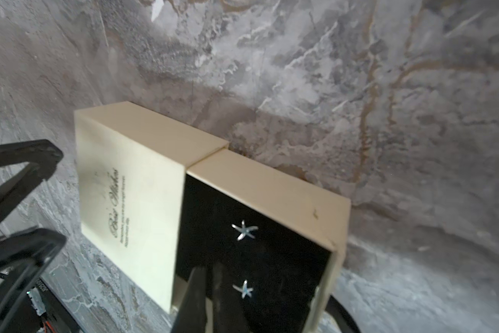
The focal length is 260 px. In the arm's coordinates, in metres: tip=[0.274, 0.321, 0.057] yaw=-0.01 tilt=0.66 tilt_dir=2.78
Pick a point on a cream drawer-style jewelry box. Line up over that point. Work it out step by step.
Cream drawer-style jewelry box: pixel (169, 192)
Going straight down, the gripper lands at: (234, 258)
Error right in the image ~ -0.027 m
Error up in the image ~ 0.025 m
Image right, in the arm's axes = (cos(yaw), sin(yaw)) = (cos(-0.01), sin(-0.01)) = (1.000, -0.010)
Image up, in the arm's axes = (-sin(yaw), cos(yaw)) = (0.010, 1.000)
Move = error right * image right + error up * image up = -0.027 * (1.000, -0.010) + 0.025 * (0.010, 1.000) = (-0.027, 0.025) m
Target = tip + move = (0.274, 0.321) + (-0.027, 0.025) = (0.247, 0.346) m
Distance to move = sqrt((-0.027)**2 + 0.025**2) = 0.037 m
Lined up already (within 0.02 m)? 0.037 >= 0.02, so no
